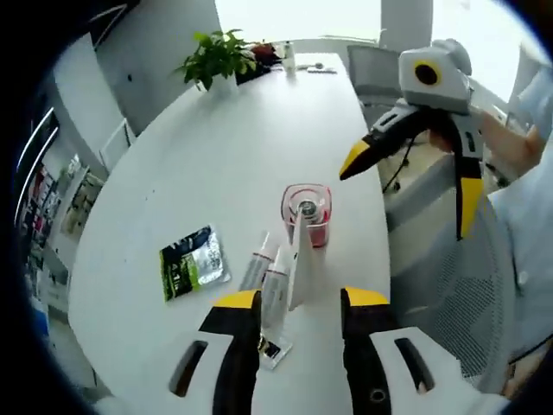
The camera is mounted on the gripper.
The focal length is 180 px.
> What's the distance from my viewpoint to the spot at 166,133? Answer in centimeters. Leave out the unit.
60.3
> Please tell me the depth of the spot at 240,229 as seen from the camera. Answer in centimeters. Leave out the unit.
32.1
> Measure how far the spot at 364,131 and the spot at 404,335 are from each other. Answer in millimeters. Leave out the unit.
485
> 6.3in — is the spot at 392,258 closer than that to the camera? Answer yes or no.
No.
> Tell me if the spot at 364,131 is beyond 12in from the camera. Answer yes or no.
Yes.
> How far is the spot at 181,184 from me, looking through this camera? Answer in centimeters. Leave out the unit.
40.6
